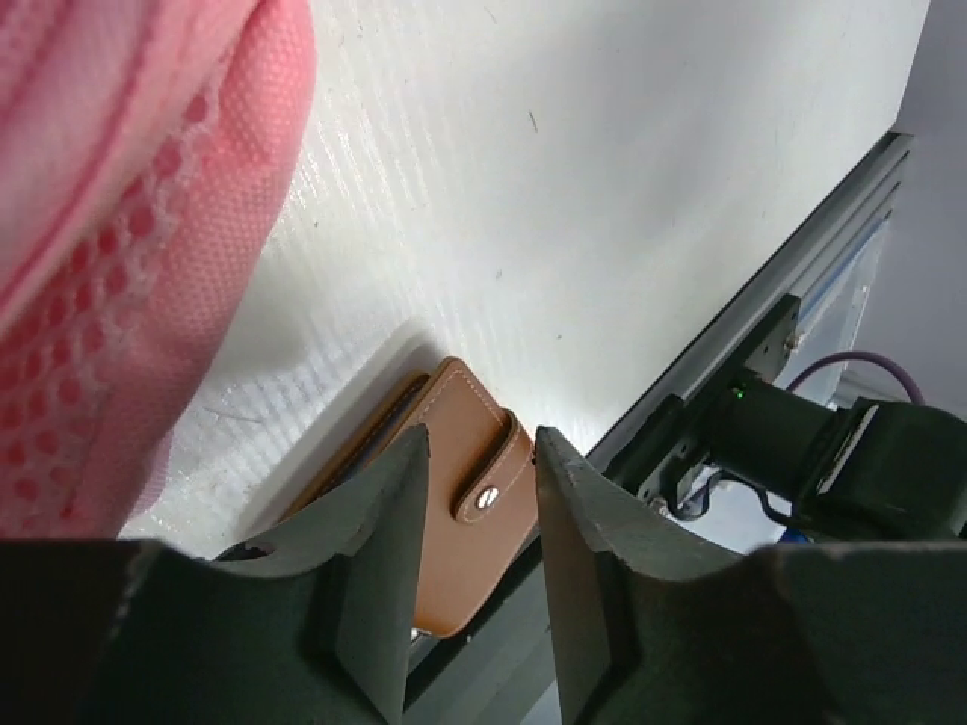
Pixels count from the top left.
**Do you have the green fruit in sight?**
No

**Give the pixel coordinates of the wallet. Don't guess: give null if it isn't shown.**
(479, 559)

